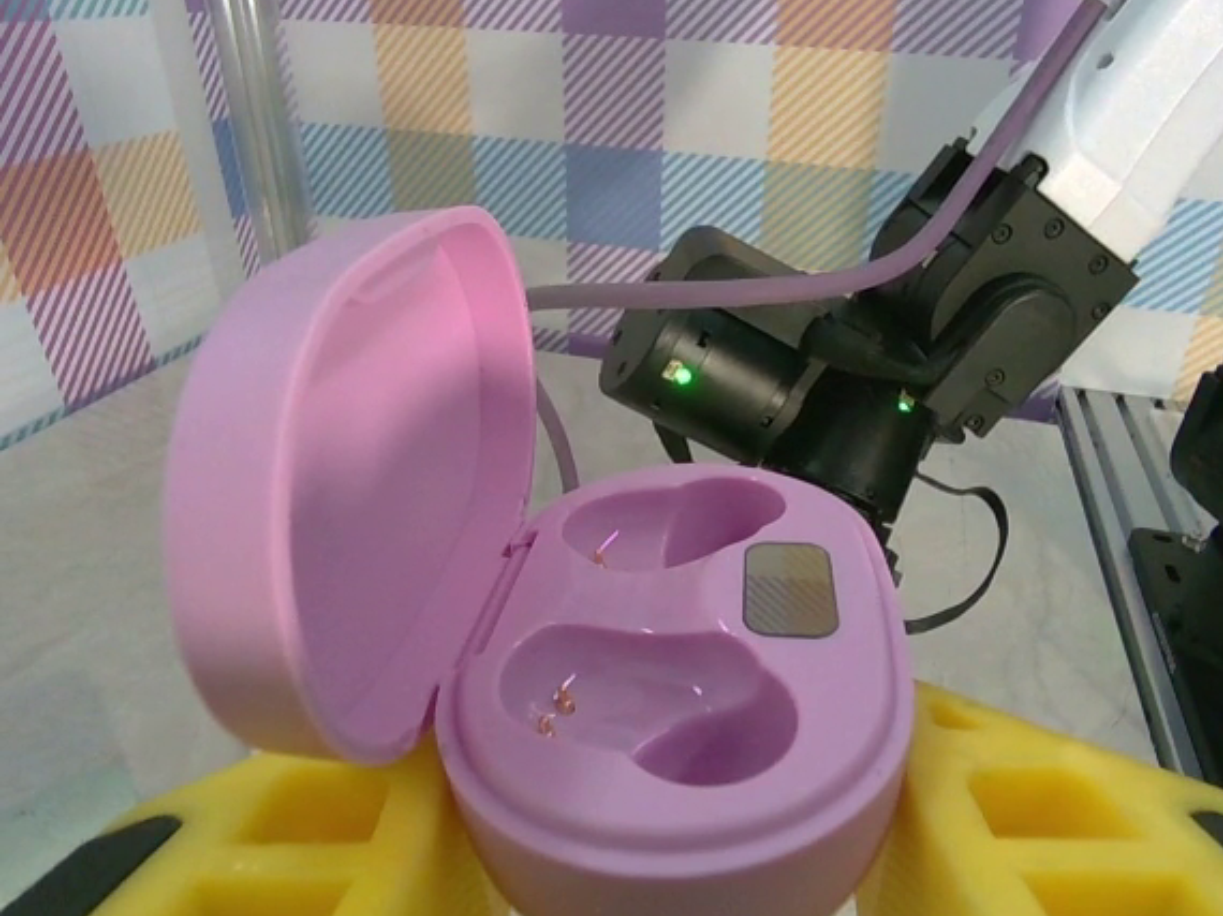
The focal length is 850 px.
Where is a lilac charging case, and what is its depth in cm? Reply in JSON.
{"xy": [670, 719], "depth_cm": 7.0}
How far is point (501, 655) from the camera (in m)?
0.071
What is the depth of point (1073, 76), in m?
0.266
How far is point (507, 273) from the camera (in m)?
0.092
